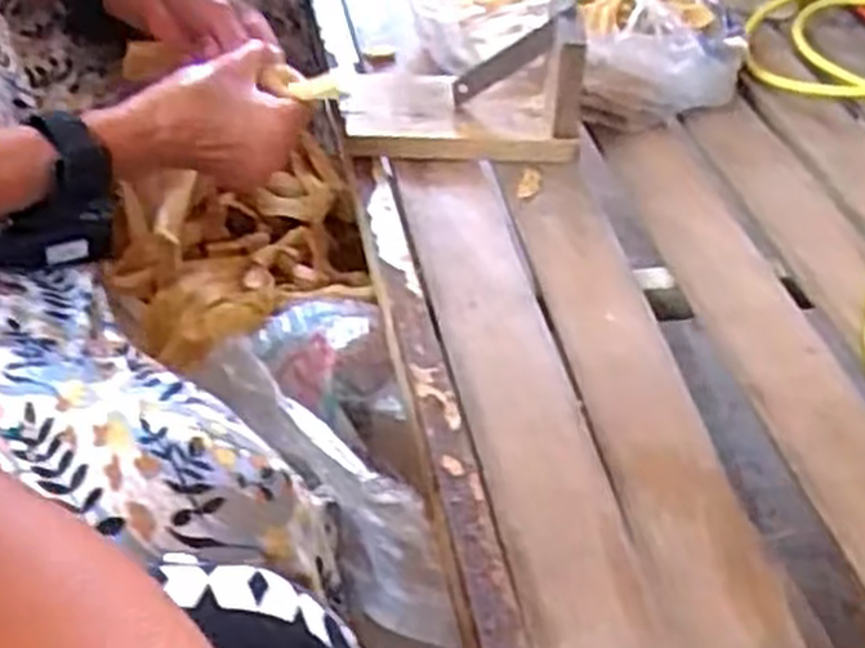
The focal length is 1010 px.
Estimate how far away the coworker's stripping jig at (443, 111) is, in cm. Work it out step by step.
Endpoints: (348, 151), (584, 75)
True span: about 17.1 cm
Span in the image = sqrt((584 - 348)^2 + (151 - 75)^2) = 248 px
Distance = focal length * true span / span in the image = 1010 * 17.1 / 248 = 69.6 cm
